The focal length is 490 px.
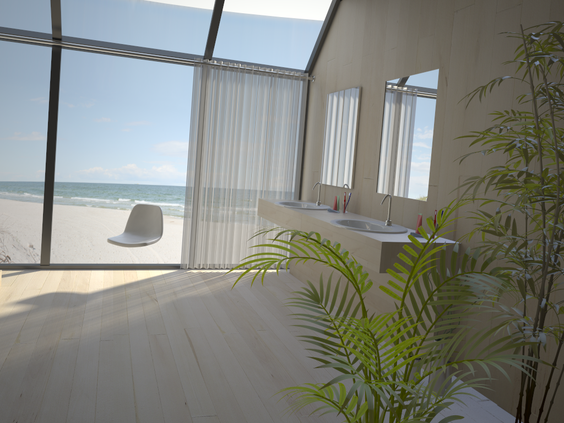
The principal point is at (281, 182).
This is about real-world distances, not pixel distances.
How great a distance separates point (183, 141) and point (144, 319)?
11824 millimetres

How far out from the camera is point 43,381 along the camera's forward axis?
7.91ft

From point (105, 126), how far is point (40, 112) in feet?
5.66

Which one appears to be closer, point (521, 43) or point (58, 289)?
point (521, 43)

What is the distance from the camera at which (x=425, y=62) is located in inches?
130

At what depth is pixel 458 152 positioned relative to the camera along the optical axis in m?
2.93

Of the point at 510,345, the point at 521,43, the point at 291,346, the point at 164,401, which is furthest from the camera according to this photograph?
the point at 291,346

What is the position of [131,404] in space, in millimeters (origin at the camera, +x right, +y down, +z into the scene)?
(-697, 1029, 2256)

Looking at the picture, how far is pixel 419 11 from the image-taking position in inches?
133

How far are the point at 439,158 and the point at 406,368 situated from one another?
1918 mm

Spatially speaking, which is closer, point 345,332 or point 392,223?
point 345,332

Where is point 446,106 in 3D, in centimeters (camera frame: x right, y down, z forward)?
(103, -48, 306)

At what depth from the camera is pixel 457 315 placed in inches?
57.6

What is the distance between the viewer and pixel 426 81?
129 inches

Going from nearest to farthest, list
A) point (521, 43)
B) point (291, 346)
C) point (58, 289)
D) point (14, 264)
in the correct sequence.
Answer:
1. point (521, 43)
2. point (291, 346)
3. point (58, 289)
4. point (14, 264)

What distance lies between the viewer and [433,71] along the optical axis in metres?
3.21

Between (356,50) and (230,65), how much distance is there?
4.34 feet

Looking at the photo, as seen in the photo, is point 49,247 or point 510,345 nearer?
point 510,345

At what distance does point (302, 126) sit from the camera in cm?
513

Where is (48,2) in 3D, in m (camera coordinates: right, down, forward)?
(-6.41, -4.94, 13.40)

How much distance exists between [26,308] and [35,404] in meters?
1.43

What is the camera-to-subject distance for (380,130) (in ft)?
12.5

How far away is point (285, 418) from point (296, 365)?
0.59 metres
